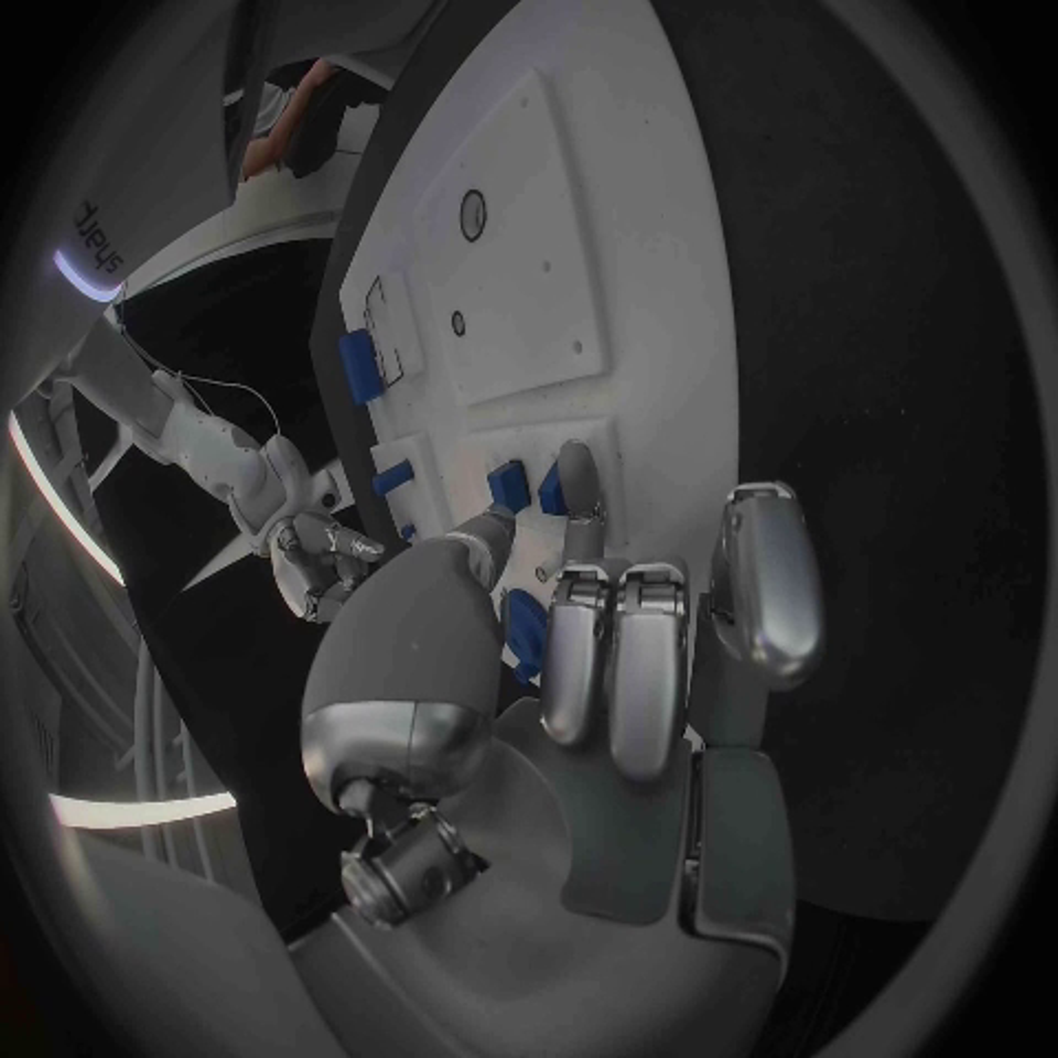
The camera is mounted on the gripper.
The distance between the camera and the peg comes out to 153 mm.
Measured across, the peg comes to 21 mm.
